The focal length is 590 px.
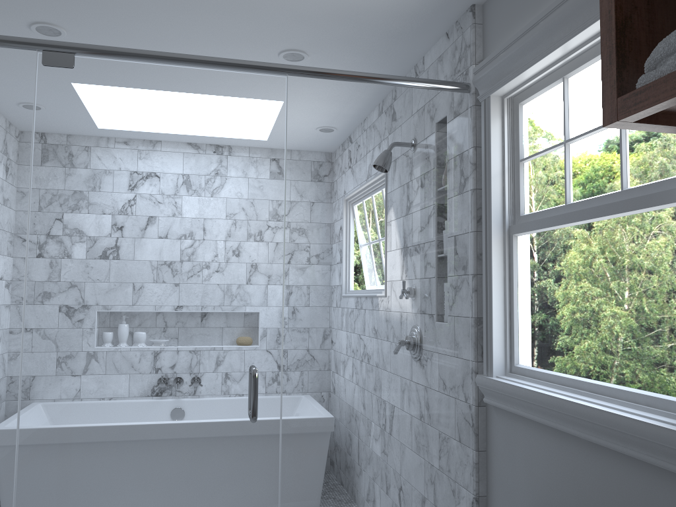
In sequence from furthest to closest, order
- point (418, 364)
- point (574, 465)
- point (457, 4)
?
1. point (418, 364)
2. point (457, 4)
3. point (574, 465)

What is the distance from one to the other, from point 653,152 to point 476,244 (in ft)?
40.6

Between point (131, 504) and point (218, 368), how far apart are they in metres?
1.60

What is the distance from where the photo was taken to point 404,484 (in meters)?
4.71

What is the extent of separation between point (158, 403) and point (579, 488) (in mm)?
4611

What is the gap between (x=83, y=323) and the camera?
5.78m

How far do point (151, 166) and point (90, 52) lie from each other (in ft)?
16.4

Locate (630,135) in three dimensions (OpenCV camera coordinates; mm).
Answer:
(6485, -2616, 12996)

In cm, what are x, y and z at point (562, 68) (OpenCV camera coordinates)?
(72, -59, 187)

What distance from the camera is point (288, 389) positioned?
6008mm

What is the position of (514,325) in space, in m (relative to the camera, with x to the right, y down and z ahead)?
(0.62, 0.25, 2.06)

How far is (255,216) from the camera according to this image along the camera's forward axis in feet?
22.4

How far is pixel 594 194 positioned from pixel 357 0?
12.2 meters

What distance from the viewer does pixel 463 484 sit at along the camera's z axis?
4.42m

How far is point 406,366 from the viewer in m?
5.16

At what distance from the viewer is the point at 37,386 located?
5.46 m

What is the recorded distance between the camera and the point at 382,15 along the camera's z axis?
237 centimetres

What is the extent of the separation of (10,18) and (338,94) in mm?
4604

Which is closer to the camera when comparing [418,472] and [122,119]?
[418,472]

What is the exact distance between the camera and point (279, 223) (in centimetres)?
688

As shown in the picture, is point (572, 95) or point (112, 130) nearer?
point (112, 130)

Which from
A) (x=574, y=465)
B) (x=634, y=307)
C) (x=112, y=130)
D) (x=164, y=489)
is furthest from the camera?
(x=634, y=307)

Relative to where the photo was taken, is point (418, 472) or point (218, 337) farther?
point (218, 337)
